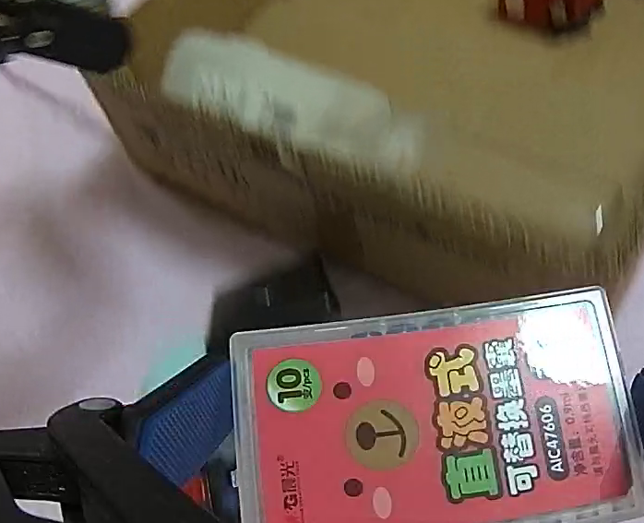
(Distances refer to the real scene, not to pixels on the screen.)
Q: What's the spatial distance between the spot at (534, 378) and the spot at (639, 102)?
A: About 0.217 m
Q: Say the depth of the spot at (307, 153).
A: About 0.233 m
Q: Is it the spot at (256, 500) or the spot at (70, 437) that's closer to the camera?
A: The spot at (70, 437)
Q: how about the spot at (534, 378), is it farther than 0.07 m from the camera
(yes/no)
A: Yes
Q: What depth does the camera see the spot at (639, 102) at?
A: About 0.298 m
